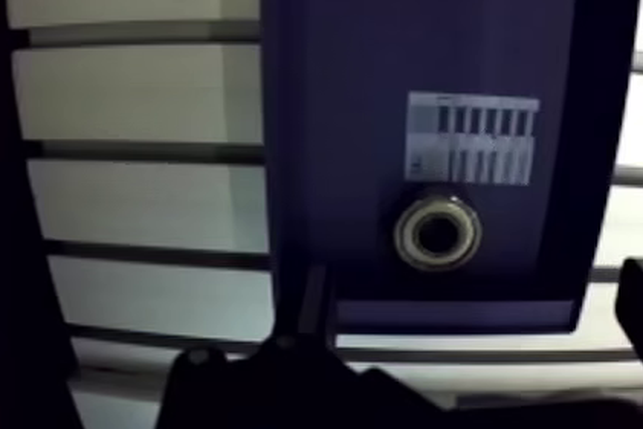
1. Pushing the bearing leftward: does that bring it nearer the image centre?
Yes
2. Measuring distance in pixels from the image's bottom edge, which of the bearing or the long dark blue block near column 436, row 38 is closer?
The bearing
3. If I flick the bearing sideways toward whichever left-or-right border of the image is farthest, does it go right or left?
Left
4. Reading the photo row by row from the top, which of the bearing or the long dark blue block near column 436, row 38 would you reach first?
The long dark blue block
